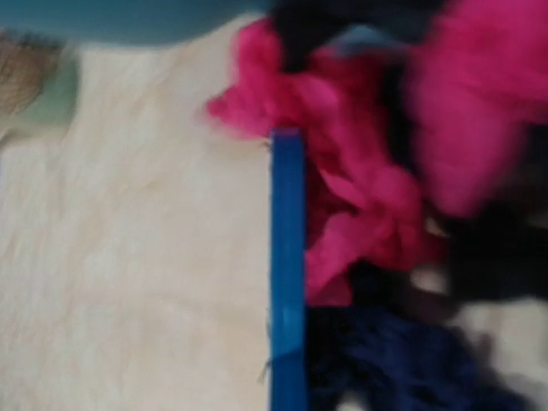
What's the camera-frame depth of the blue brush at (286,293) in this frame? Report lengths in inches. 4.7 inches.
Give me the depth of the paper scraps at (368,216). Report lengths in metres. 0.152 metres.
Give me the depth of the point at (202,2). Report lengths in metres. 0.216 metres.
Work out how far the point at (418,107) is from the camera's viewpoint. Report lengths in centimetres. 14.8 centimetres.
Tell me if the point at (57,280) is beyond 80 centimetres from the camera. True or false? False.
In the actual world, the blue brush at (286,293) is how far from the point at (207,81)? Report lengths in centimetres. 18.9 centimetres.
